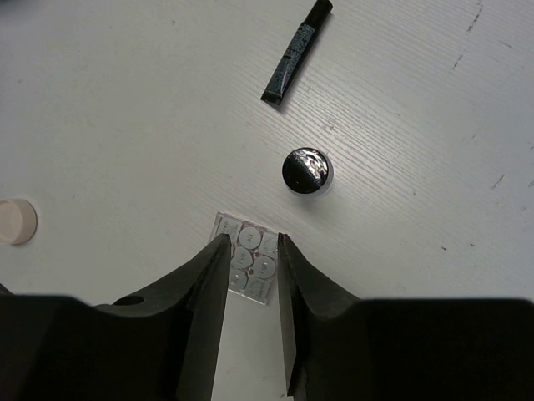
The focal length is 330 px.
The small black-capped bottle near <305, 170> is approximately 0.031 m in width.
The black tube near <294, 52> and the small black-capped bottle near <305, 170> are 0.132 m apart.
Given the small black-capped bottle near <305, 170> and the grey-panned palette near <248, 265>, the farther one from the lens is the grey-panned palette.
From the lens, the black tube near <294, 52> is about 0.279 m away.
